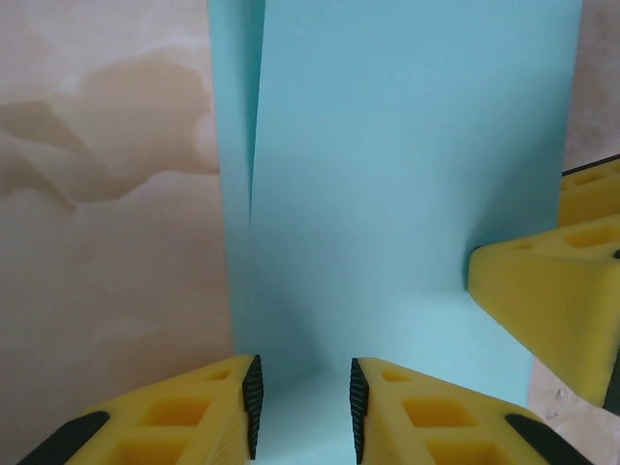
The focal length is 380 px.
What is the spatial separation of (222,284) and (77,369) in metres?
0.034

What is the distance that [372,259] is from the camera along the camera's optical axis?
0.107 metres

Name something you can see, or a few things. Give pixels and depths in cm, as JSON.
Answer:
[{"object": "paper", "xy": [407, 174], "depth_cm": 10.8}]

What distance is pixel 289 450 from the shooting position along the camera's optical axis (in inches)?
4.00

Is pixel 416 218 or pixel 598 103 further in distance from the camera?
pixel 598 103

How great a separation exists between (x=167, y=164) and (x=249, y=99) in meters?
0.025

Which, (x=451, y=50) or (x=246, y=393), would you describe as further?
(x=451, y=50)

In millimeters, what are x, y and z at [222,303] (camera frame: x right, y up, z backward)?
(-19, -16, -91)

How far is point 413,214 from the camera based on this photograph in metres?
0.110

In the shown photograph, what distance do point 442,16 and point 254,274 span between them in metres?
0.090

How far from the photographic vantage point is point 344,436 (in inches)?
4.29

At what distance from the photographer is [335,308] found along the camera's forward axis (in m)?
0.104

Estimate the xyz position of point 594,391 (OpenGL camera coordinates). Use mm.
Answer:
(64, -34, -83)

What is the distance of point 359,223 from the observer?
104 millimetres

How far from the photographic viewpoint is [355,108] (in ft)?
0.331

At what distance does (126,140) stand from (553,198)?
123mm

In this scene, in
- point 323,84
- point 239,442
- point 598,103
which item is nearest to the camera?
point 239,442

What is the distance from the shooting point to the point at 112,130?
0.077 meters
